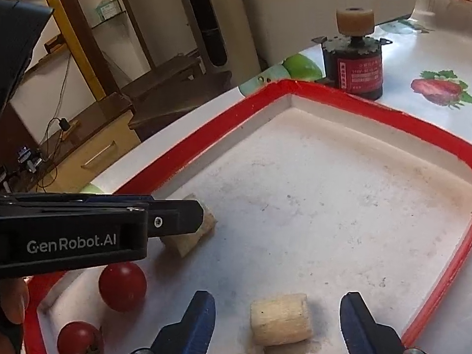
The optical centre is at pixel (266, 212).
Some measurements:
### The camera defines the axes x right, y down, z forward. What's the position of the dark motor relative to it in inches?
(2.8, -5.4, 9.4)

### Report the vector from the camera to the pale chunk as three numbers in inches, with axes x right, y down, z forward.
(0.1, 1.8, 5.2)

